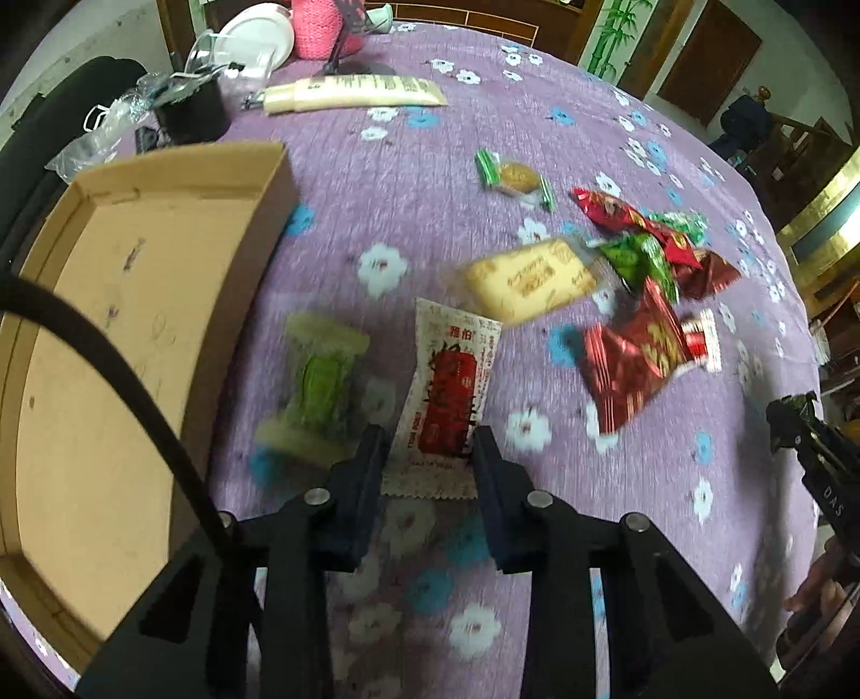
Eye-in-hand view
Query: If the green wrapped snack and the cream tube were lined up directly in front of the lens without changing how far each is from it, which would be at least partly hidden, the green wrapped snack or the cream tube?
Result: The cream tube
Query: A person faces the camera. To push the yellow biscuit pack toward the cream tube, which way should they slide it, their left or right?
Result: Right
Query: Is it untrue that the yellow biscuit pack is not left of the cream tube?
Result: No
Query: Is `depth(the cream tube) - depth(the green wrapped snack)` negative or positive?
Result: Positive
